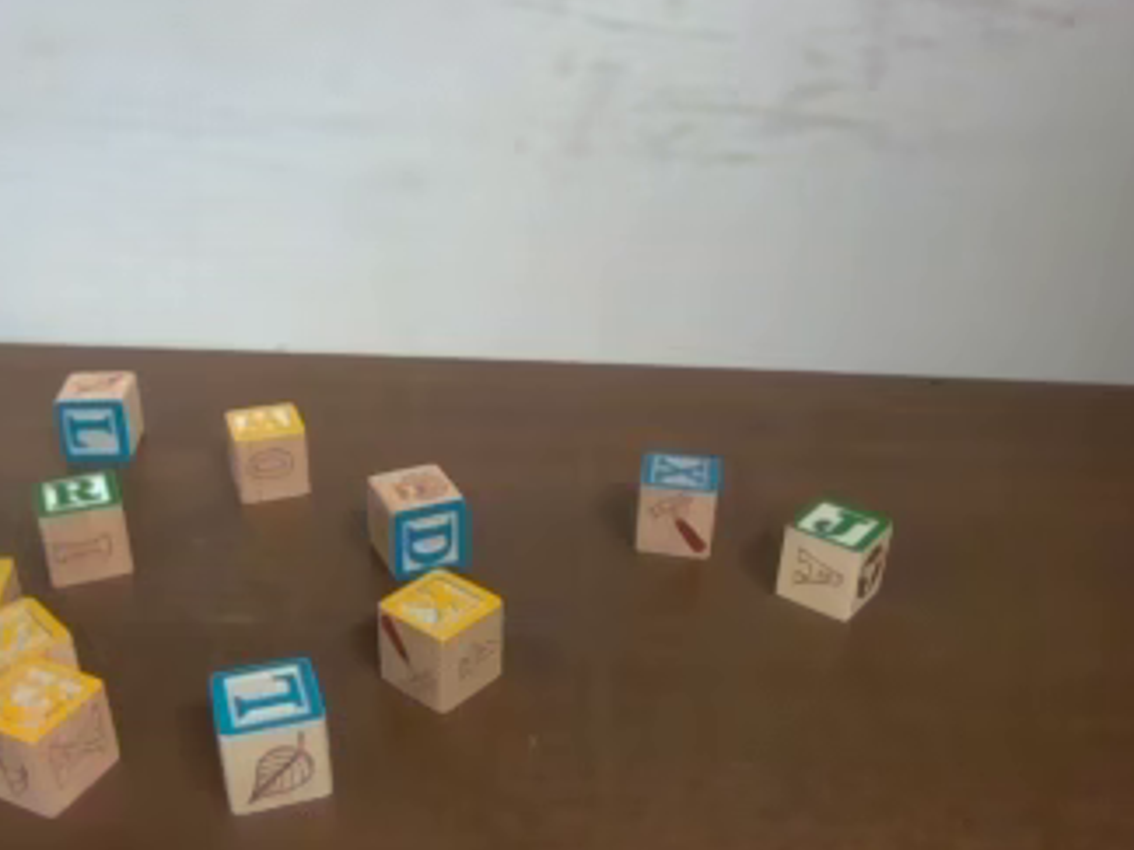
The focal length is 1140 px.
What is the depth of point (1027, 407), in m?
0.589
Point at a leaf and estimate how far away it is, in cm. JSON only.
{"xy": [285, 764], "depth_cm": 32.9}
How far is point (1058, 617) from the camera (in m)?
0.426
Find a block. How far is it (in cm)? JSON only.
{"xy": [36, 725], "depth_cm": 32.1}
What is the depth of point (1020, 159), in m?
0.557
